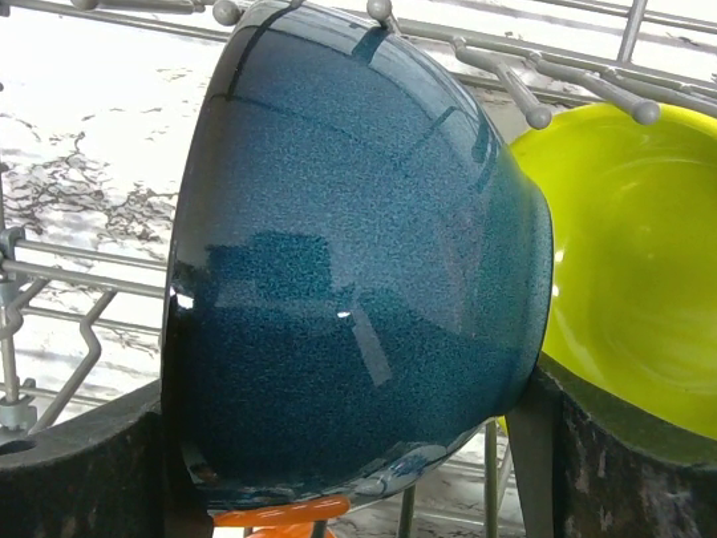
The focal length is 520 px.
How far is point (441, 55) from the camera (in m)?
0.210
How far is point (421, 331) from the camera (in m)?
0.087
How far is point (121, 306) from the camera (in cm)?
24.9
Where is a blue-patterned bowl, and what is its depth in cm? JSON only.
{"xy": [361, 257], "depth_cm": 8.1}
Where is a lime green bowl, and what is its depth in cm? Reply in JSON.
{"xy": [683, 312], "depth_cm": 15.8}
